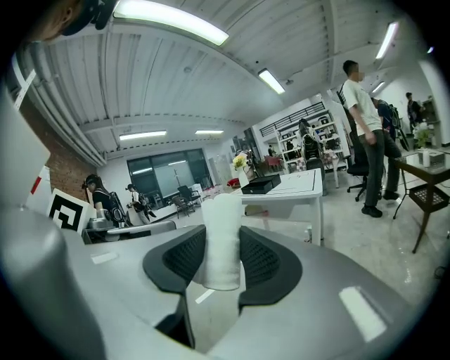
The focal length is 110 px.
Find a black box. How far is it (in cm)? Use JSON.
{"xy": [260, 188], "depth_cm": 74.2}
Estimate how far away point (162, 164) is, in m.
4.220
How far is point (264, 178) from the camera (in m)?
0.924
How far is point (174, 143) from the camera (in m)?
4.390
